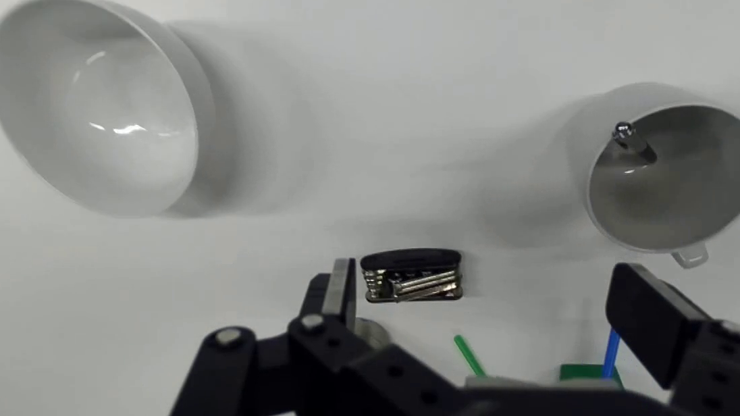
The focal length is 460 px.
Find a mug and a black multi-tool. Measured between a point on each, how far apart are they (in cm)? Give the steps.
Mug: at (685, 190), depth ~ 30.7 cm
Black multi-tool: at (412, 276), depth ~ 40.2 cm
Difference in the image plane ~ 18.7 cm
Depth difference = 40.2 - 30.7 = 9.5 cm
Distance = sqrt(difference in the image plane**2 + depth difference**2) = sqrt(18.7**2 + 9.5**2) = 21.0 cm
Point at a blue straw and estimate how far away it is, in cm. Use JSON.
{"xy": [611, 354], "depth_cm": 37.2}
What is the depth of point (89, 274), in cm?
49.6
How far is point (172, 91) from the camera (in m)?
0.375
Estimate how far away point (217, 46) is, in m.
0.358
